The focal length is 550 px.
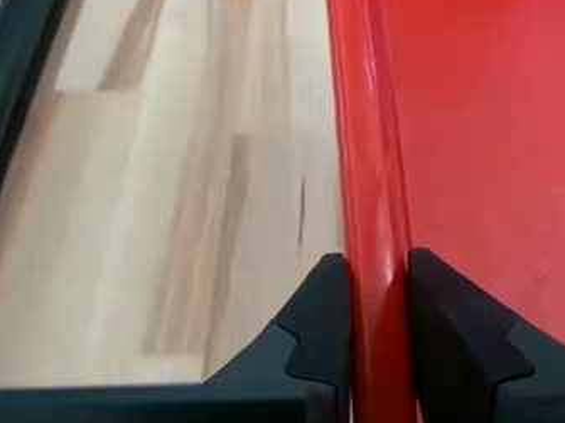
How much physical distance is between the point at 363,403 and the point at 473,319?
24 millimetres

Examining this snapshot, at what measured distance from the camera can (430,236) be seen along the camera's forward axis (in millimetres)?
119

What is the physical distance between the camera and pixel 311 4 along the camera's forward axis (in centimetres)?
25.4

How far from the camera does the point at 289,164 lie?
21.7 cm

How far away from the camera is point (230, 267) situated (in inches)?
7.95

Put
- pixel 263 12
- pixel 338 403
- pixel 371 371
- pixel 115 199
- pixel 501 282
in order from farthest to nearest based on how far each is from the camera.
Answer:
pixel 263 12 > pixel 115 199 > pixel 501 282 > pixel 371 371 > pixel 338 403

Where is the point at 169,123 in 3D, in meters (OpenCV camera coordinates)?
(-0.047, -0.037, 0.234)

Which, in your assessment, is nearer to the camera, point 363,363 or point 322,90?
point 363,363

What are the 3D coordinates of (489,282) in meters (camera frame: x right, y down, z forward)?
(0.045, 0.015, 0.116)

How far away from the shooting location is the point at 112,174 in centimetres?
22.7

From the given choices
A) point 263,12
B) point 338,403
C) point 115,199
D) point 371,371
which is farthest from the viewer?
point 263,12

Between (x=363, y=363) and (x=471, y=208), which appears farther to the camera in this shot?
(x=471, y=208)

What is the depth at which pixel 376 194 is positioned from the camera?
4.03 inches

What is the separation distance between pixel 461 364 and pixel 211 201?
15.4 centimetres

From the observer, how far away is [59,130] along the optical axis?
24.1 cm

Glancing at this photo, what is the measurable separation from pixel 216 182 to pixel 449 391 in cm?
15.4

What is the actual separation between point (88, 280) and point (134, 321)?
2.5 cm

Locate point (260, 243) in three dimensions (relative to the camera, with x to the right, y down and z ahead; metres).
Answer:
(-0.008, 0.012, 0.204)

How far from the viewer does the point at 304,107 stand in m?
0.23

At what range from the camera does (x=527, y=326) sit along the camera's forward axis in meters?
0.07

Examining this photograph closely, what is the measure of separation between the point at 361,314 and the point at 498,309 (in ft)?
0.08

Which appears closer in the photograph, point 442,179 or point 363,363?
point 363,363

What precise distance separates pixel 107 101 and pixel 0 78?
4.4cm
